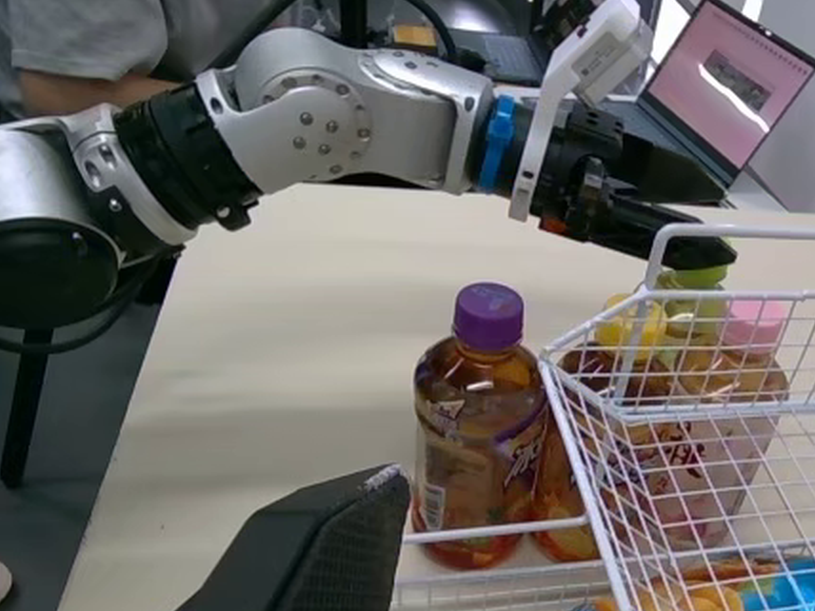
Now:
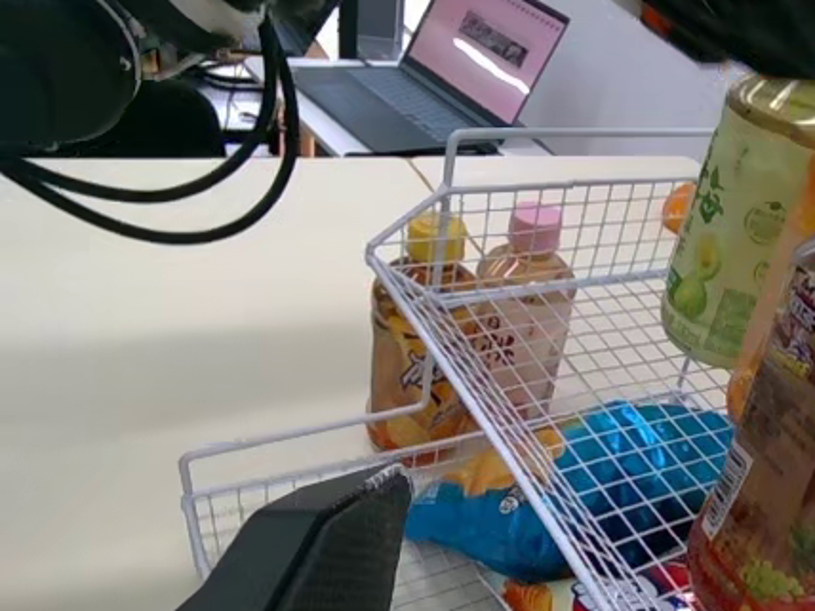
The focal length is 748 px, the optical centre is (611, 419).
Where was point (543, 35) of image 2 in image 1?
[789, 78]
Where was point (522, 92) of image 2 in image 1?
[762, 130]
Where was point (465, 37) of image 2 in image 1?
[710, 73]
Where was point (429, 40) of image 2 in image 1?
[672, 75]
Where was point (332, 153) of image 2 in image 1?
hidden
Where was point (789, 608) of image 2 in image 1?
out of view
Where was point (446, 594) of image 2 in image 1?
out of view
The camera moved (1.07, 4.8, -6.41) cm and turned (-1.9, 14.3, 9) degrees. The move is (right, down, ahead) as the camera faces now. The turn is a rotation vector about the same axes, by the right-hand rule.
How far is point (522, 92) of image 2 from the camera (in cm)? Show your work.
Same point in image 1: (762, 130)
Lens distortion: small
Corrected for the turn = (762, 130) rotated by (1.9, -14.3, -9) degrees = (526, 99)
Shift in y = 99 - 92 = 7 px, too small to triangulate
Estimated depth: about 109.7 cm
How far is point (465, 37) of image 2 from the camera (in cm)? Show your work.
Same point in image 1: (710, 73)
Lens distortion: small
Corrected for the turn = (710, 73) rotated by (1.9, -14.3, -9) degrees = (464, 43)
Shift in y = 43 - 37 = 6 px, too small to triangulate
Estimated depth: about 115.0 cm
